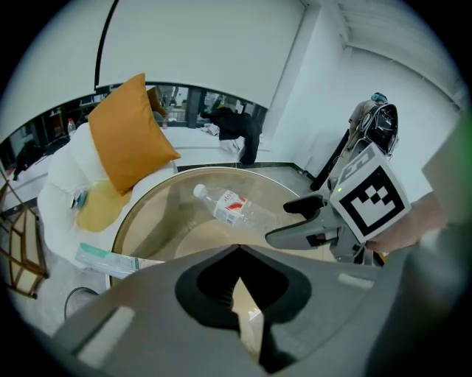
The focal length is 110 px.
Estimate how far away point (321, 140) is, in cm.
159.6
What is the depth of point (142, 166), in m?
0.403
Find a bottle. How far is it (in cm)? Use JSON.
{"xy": [228, 207], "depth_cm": 21.2}
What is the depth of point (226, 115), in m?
1.023
